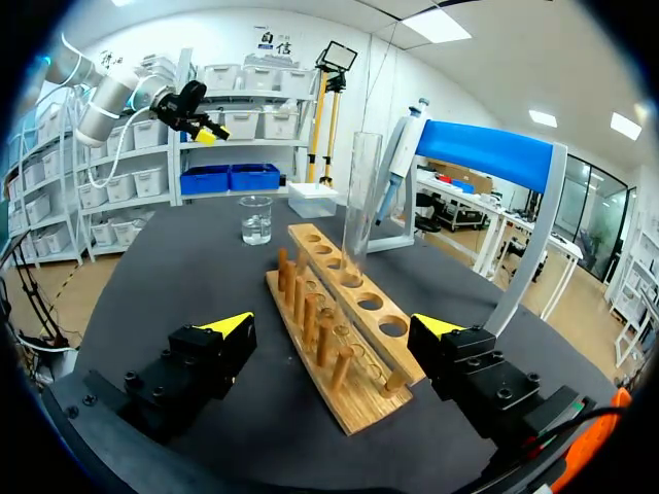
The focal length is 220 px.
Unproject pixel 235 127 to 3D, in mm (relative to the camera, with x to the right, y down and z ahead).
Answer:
(-747, -856, 1363)

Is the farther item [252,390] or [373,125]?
[373,125]

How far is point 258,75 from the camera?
1.301 m

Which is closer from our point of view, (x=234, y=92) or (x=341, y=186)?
(x=234, y=92)

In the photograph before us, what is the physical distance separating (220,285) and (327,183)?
6.199 feet

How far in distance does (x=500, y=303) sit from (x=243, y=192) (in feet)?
5.825

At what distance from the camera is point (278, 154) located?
217.1cm

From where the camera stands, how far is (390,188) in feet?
1.090

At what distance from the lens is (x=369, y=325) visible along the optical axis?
14.4 cm

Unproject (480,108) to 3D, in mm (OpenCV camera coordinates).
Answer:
(3137, -2823, 3222)

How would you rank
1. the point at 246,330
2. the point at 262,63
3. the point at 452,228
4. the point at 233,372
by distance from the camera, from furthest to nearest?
1. the point at 452,228
2. the point at 262,63
3. the point at 246,330
4. the point at 233,372

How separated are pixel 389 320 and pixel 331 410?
0.097 meters

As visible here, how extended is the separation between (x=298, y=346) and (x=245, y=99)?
6.644 ft

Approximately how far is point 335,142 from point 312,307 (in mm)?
2509

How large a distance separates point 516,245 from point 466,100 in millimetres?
2896

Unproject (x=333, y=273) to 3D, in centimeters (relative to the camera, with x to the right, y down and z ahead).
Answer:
(-0.1, 3.1, 20.1)

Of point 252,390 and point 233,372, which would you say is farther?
point 252,390

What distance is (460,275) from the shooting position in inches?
14.86

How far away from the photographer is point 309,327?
0.193 metres

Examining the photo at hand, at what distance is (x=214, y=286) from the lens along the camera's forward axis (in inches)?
10.94

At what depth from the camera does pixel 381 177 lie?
0.373m

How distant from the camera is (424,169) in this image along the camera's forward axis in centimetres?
213.6

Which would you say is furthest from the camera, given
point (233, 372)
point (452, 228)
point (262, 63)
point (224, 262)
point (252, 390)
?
point (452, 228)
